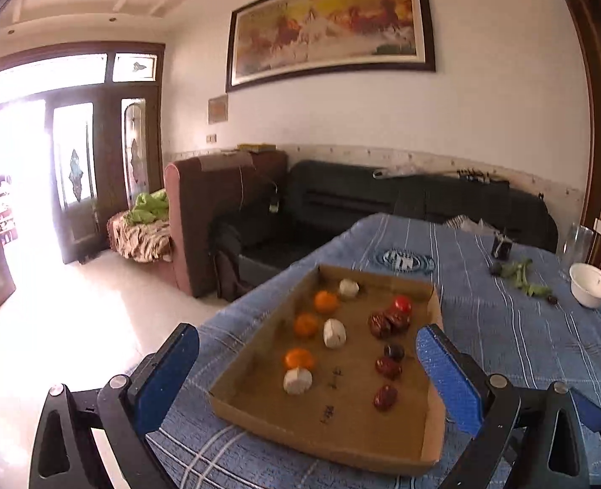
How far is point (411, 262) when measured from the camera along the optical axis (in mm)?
542

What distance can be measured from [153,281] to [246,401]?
198.7 centimetres

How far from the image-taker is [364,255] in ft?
1.868

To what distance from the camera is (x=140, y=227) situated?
6.180ft

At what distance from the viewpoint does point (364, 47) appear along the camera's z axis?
4.704 feet

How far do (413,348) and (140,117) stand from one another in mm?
3653

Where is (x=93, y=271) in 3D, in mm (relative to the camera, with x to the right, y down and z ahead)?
(-2049, 252, 1937)

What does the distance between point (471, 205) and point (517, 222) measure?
320 mm

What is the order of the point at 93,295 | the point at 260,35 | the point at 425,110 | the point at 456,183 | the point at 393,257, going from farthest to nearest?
the point at 260,35 → the point at 93,295 → the point at 425,110 → the point at 456,183 → the point at 393,257

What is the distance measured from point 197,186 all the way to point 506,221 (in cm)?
182.1

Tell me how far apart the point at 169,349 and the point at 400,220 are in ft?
2.680

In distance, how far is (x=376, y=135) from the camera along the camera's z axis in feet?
5.451

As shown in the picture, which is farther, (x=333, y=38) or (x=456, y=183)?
(x=333, y=38)

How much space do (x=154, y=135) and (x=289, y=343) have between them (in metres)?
3.561

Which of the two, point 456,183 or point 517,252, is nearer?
point 517,252

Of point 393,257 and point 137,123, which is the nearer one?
point 393,257

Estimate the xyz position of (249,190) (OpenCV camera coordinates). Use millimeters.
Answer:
(-351, -373, 1734)

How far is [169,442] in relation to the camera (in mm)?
159

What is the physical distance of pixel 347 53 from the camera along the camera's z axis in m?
1.517

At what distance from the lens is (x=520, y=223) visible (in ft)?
3.563

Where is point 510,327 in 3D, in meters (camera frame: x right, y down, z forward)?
(0.348, 0.136, 0.307)

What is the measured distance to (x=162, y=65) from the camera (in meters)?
2.561

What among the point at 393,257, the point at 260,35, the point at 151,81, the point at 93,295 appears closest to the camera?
the point at 393,257
